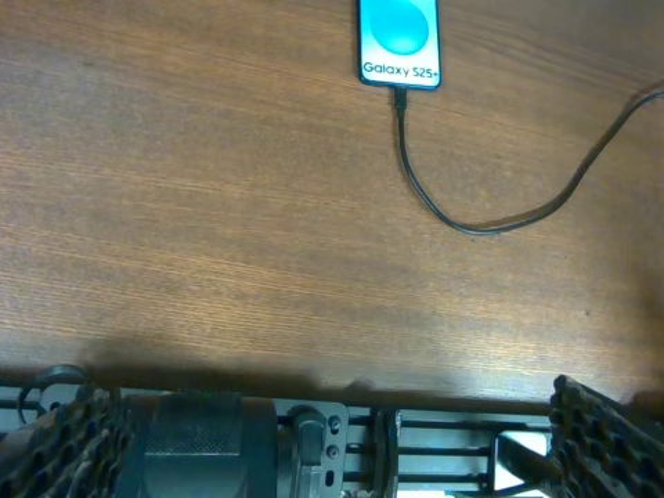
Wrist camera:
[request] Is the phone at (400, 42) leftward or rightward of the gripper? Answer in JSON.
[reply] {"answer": "right"}
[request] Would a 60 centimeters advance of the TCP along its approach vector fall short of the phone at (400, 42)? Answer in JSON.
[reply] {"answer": false}
